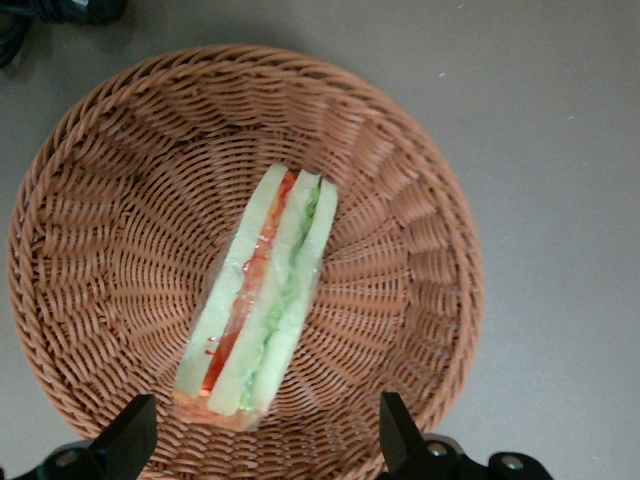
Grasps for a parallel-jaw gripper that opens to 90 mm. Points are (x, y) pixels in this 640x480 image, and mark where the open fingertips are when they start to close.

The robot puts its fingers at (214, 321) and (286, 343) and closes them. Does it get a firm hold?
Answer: No

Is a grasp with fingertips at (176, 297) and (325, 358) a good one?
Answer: Yes

